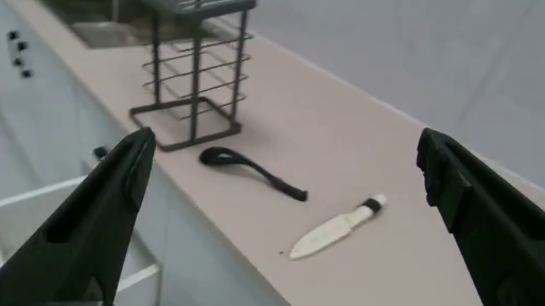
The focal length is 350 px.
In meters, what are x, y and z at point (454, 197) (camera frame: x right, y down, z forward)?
(0.053, 0.013, 0.102)

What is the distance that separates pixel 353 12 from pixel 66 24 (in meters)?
0.696

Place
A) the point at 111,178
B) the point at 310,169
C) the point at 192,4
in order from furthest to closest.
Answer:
the point at 310,169 > the point at 192,4 > the point at 111,178

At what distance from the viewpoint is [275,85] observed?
75.2 centimetres

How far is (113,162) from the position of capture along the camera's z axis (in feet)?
0.328

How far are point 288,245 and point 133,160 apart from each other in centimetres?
34.2

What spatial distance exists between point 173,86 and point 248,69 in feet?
0.647

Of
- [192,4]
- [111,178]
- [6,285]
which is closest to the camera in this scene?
[6,285]

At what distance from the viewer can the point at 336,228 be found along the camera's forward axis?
1.471 ft

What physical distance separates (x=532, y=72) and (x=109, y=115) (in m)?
0.788

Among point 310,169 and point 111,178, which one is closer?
point 111,178

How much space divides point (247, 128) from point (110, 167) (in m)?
0.500

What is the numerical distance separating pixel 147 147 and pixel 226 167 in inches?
15.55

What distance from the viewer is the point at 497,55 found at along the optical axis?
707 mm

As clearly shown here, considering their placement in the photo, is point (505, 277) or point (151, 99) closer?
point (505, 277)

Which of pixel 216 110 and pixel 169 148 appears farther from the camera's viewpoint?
pixel 216 110

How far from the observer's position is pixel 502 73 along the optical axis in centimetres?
71.2

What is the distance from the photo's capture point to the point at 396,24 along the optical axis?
32.64 inches

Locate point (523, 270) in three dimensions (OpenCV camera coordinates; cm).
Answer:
(5.3, 2.5, 7.5)

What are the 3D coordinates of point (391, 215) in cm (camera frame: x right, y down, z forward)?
(17.0, 9.0, 50.1)

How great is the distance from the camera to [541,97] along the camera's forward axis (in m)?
0.679

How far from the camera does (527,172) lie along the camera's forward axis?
724 mm

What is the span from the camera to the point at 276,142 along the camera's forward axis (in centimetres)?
58.4
